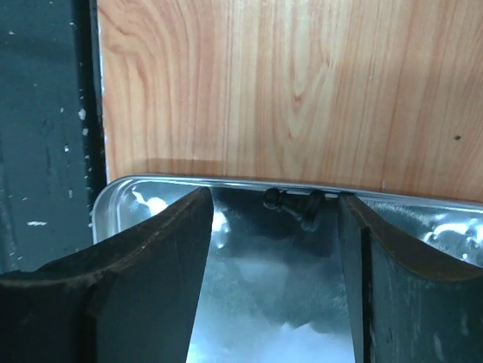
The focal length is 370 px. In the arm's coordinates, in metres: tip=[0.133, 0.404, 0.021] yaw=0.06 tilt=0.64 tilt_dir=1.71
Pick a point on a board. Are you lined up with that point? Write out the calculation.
Board: at (435, 72)
Where the gripper would land if lowered straight down: (274, 194)
Offset right in the image ≈ 0.060 m
Offset up in the image ≈ 0.048 m
Image right, in the arm's axes = (cos(yaw), sin(yaw)) = (cos(0.06), sin(0.06)) = (0.998, 0.060)
Image up, in the arm's axes = (-sin(yaw), cos(yaw)) = (-0.060, 0.998)
Move = offset right × image right + offset up × image up = 0.060 × (0.998, 0.060) + 0.048 × (-0.060, 0.998) = (0.057, 0.052) m
New position = tip + move = (0.133, 0.404) + (0.057, 0.052) = (0.190, 0.456) m
Distance to move = √(0.057² + 0.052²) = 0.077 m
Lined up (within 0.02 m)? 0.077 ≥ 0.02, so no
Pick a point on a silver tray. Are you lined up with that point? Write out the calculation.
Silver tray: at (272, 307)
Where the gripper would land if lowered straight down: (274, 194)
Offset right in the image ≈ -0.002 m
Offset up in the image ≈ -0.054 m
Image right, in the arm's axes = (cos(yaw), sin(yaw)) = (cos(0.06), sin(0.06)) = (0.998, 0.060)
Image up, in the arm's axes = (-sin(yaw), cos(yaw)) = (-0.060, 0.998)
Move = offset right × image right + offset up × image up = -0.002 × (0.998, 0.060) + (-0.054) × (-0.060, 0.998) = (0.001, -0.054) m
New position = tip + move = (0.133, 0.404) + (0.001, -0.054) = (0.134, 0.350) m
Distance to move = √(0.001² + (-0.054)²) = 0.054 m
Lined up (within 0.02 m)? 0.054 ≥ 0.02, so no
